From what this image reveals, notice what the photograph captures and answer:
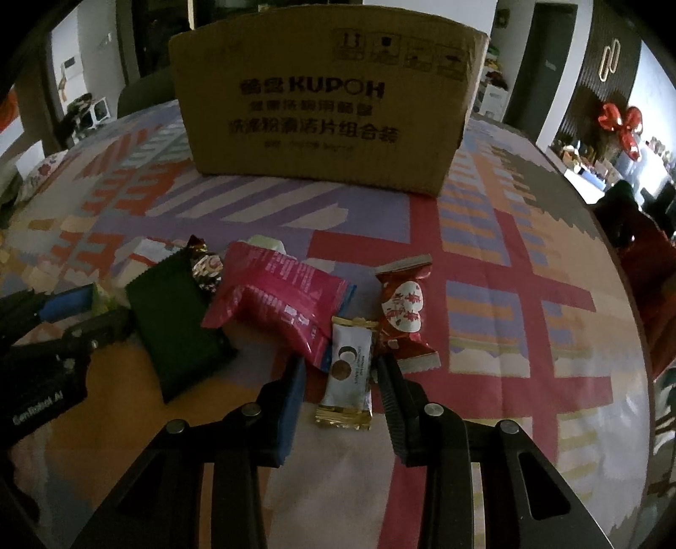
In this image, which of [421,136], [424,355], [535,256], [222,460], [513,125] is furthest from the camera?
[513,125]

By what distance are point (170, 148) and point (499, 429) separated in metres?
0.43

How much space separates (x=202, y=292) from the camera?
136mm

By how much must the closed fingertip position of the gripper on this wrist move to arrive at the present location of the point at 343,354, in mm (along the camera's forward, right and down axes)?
(-8, -1, -6)

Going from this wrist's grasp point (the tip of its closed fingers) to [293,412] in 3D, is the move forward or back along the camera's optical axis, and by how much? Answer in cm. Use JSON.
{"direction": "back", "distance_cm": 4.5}

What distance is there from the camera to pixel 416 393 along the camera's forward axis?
0.09 metres

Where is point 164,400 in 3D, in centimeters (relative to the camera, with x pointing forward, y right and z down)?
(10.2, -9.1, 5.6)

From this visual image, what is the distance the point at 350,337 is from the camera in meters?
0.12

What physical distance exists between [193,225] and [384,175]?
0.16 metres

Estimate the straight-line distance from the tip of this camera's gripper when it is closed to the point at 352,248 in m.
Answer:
0.08

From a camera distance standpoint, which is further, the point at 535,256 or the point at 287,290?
the point at 535,256

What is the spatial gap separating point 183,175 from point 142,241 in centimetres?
11.1

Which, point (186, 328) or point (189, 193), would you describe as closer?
point (186, 328)

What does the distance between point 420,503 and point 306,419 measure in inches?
2.85

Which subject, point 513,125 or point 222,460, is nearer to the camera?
point 222,460

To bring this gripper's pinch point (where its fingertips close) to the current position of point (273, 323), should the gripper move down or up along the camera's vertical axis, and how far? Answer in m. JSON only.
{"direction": "up", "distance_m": 0.021}

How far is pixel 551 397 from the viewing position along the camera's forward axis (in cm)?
11.8

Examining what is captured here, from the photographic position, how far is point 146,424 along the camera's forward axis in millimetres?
100

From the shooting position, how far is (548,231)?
0.682 feet

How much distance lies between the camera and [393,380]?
0.09 metres

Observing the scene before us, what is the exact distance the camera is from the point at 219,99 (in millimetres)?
145

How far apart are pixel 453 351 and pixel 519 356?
0.05 meters

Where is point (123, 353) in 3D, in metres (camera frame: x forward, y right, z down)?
(0.120, -0.140, 0.040)

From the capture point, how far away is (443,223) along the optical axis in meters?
0.19

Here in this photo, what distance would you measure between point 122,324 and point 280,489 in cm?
13.7

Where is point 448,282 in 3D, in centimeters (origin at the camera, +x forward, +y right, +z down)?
(16.2, 7.0, -0.5)

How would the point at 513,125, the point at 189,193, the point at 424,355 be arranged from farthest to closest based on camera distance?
the point at 513,125, the point at 189,193, the point at 424,355
